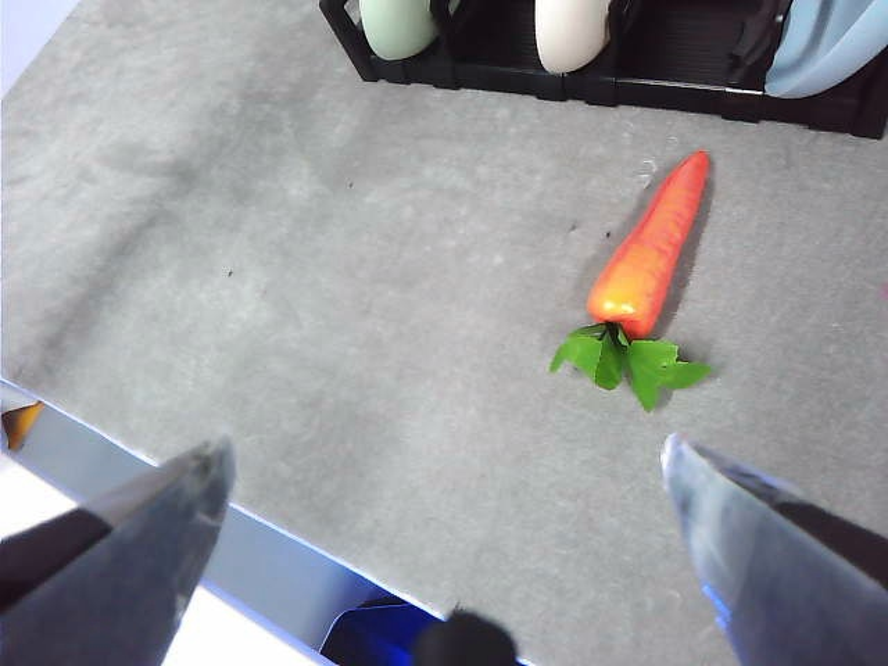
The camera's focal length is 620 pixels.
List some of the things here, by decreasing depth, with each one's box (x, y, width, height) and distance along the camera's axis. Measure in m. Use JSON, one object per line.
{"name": "black dish rack", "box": [319, 0, 569, 139], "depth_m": 0.441}
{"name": "orange toy carrot", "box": [549, 151, 161, 260], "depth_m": 0.351}
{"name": "light blue plastic object", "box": [765, 0, 123, 99], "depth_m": 0.322}

